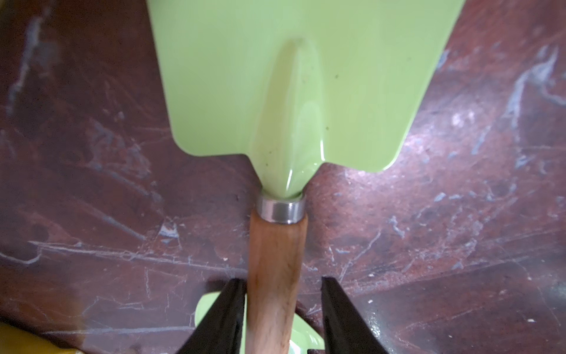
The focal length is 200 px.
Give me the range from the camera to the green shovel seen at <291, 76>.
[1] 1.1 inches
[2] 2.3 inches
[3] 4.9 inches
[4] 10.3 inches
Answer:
2
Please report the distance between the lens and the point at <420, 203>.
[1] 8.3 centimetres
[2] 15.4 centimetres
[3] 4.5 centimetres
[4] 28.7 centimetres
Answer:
1
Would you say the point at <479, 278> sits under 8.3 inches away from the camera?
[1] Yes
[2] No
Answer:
1
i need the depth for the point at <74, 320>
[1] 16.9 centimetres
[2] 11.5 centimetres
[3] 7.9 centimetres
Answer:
1
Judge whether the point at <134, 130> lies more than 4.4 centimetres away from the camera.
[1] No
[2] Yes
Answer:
2
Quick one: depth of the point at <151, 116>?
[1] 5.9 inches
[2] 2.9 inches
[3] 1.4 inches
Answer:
2
